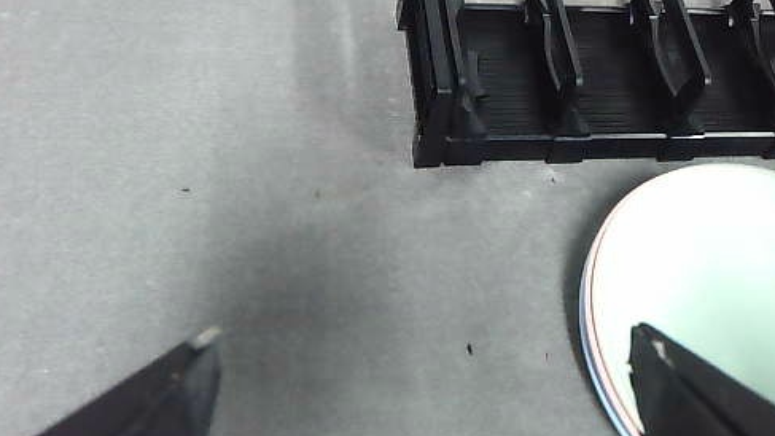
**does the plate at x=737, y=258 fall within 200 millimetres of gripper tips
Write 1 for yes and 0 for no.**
0

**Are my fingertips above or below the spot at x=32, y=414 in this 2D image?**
above

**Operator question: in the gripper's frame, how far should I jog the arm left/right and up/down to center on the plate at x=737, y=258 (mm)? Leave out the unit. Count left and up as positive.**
-185, -127

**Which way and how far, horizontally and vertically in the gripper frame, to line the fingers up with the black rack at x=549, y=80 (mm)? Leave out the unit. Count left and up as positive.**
-77, -32

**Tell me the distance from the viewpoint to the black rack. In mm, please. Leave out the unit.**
454

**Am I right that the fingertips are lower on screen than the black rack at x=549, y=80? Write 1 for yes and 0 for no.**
1

